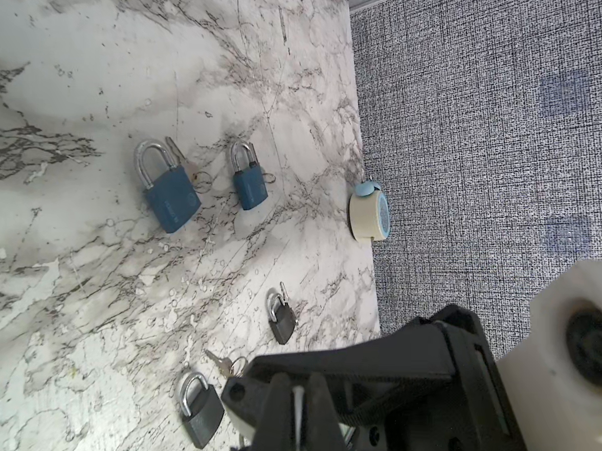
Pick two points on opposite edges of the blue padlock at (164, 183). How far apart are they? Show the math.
Real size ≈ 3.4 cm
Endpoints: (144, 193), (186, 173)
Size in the image = sqrt((186 - 144)^2 + (193 - 173)^2) = 47 px
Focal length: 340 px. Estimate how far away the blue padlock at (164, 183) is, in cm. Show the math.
Depth = focal length * real size / size in the image = 340 * 3.4 / 47 = 24.6 cm
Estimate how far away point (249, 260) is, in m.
0.349
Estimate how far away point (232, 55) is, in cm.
35.2
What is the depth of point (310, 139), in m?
0.493
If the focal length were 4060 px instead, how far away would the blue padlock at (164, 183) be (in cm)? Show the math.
Depth = focal length * real size / size in the image = 4060 * 3.4 / 47 = 293.7 cm
